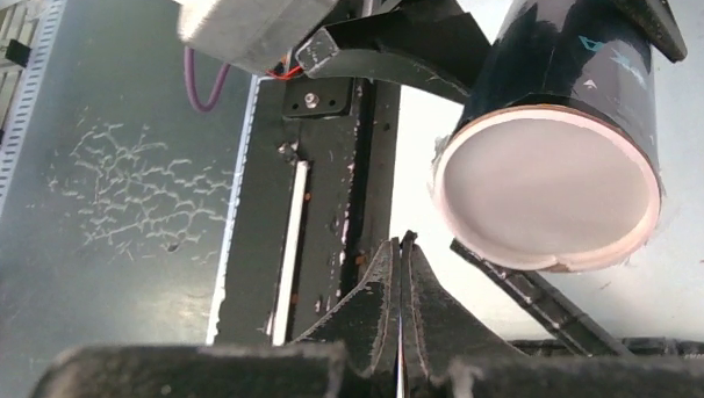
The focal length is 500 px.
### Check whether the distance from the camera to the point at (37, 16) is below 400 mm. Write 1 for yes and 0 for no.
0

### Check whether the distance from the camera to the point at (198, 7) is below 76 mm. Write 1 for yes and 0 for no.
0

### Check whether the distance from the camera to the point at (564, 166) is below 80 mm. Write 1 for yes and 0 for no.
0

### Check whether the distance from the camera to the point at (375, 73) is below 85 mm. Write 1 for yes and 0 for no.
0

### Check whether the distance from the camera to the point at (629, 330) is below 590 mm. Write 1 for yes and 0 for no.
1

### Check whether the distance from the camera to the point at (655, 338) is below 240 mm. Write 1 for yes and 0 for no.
0

